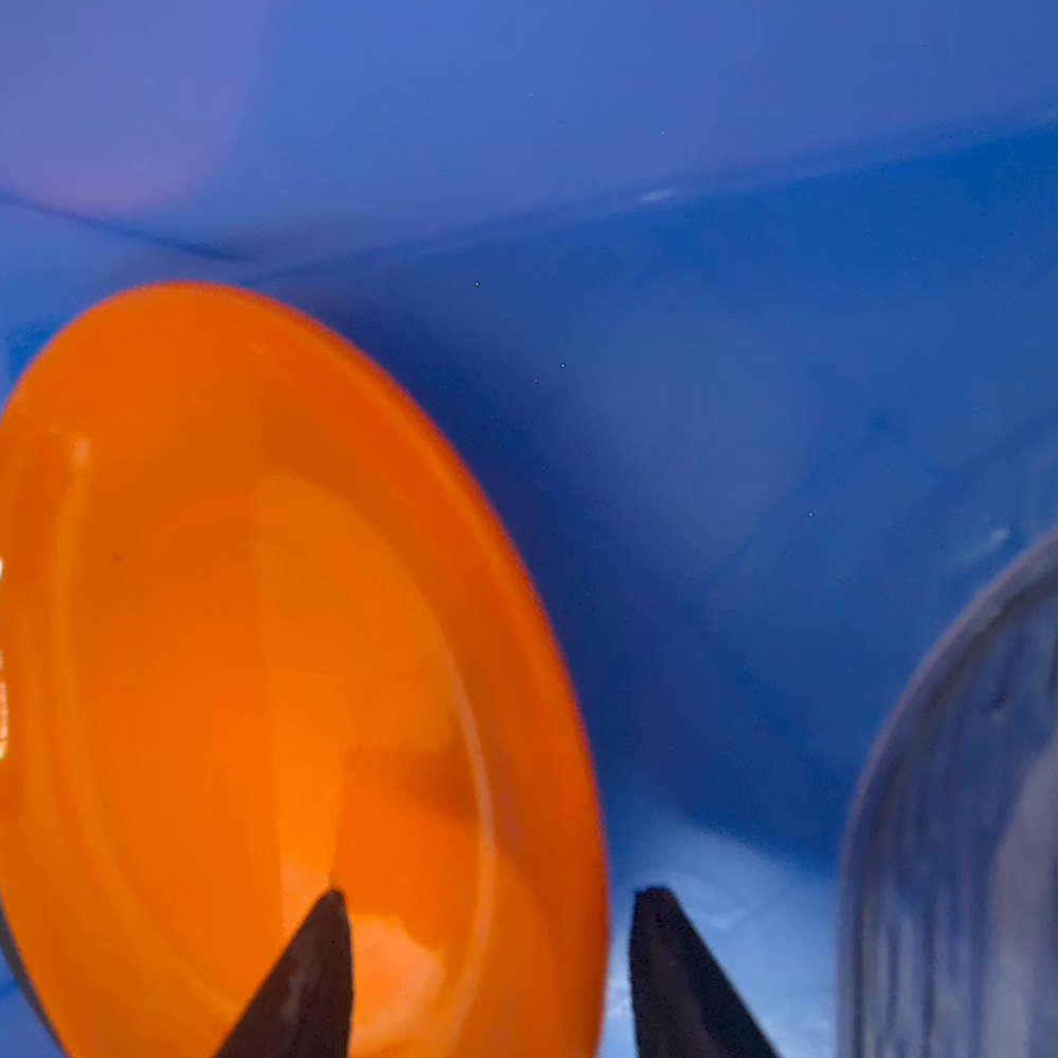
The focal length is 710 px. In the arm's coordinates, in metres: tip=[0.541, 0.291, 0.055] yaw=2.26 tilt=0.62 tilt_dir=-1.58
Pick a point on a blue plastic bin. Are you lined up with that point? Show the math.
Blue plastic bin: pixel (815, 231)
Where the gripper would land if lowered vertically: (504, 901)
Offset right in the picture ≈ 0.037 m
Offset up in the picture ≈ 0.085 m
Picture right, in the arm's axes = (cos(yaw), sin(yaw)) = (cos(2.26), sin(2.26)) = (-0.636, 0.772)
Picture up, in the arm's axes = (-sin(yaw), cos(yaw)) = (-0.772, -0.636)
Move = offset right × picture right + offset up × picture up = 0.037 × (-0.636, 0.772) + 0.085 × (-0.772, -0.636) = (-0.089, -0.025) m
Target = tip + move = (0.541, 0.291) + (-0.089, -0.025) = (0.452, 0.266) m
Length of the move = √((-0.089)² + (-0.025)²) = 0.092 m
Lined up (within 0.02 m)? 0.092 ≥ 0.02, so no
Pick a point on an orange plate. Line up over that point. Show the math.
Orange plate: pixel (267, 696)
Where the gripper would land if lowered vertically: (504, 901)
Offset right in the picture ≈ -0.053 m
Offset up in the picture ≈ 0.017 m
Picture right, in the arm's axes = (cos(yaw), sin(yaw)) = (cos(2.26), sin(2.26)) = (-0.636, 0.772)
Picture up, in the arm's axes = (-sin(yaw), cos(yaw)) = (-0.772, -0.636)
Move = offset right × picture right + offset up × picture up = -0.053 × (-0.636, 0.772) + 0.017 × (-0.772, -0.636) = (0.021, -0.052) m
Target = tip + move = (0.541, 0.291) + (0.021, -0.052) = (0.562, 0.239) m
Length of the move = √(0.021² + (-0.052)²) = 0.056 m
Lined up before the move (within 0.02 m)? 0.056 ≥ 0.02, so no
